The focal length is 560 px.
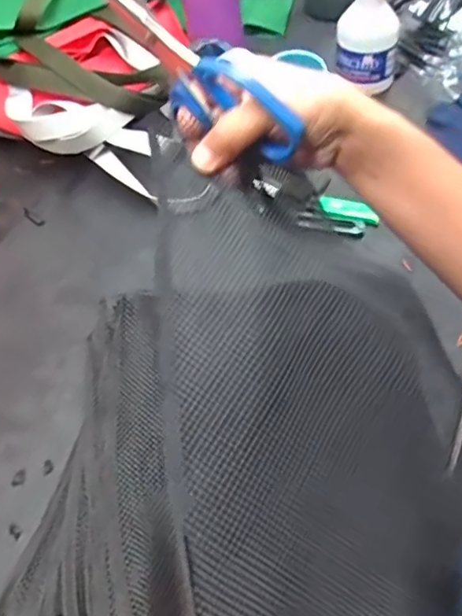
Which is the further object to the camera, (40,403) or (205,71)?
(40,403)

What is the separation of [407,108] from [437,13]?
0.482 feet

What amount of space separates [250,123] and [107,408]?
0.260m

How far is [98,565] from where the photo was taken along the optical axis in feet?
1.292

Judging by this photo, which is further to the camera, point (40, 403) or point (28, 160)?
point (28, 160)

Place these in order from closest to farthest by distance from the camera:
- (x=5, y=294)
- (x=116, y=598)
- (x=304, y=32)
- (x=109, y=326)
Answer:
(x=116, y=598), (x=109, y=326), (x=5, y=294), (x=304, y=32)

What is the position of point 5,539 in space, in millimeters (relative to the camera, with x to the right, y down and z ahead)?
(-167, 169, 448)

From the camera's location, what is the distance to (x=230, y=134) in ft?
1.019

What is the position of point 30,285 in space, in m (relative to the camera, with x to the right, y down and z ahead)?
(-0.210, -0.025, 0.593)

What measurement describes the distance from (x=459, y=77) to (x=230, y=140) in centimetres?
55.1

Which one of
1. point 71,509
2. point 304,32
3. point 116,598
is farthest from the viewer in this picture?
point 304,32

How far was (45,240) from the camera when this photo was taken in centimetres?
62.9

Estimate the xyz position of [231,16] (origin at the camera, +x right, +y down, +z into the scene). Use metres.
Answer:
(0.000, -0.386, 0.695)

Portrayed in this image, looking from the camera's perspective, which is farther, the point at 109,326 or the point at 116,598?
the point at 109,326

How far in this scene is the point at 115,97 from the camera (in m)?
0.633

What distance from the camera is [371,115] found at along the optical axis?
32.5 centimetres

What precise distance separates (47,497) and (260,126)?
33.3 cm

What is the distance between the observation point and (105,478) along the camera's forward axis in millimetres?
428

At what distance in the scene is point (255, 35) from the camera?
2.692 ft

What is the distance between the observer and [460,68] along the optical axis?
71.2 cm

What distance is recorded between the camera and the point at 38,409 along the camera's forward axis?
50.8cm

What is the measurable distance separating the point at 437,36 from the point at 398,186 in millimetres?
545

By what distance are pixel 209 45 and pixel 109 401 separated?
1.400 ft
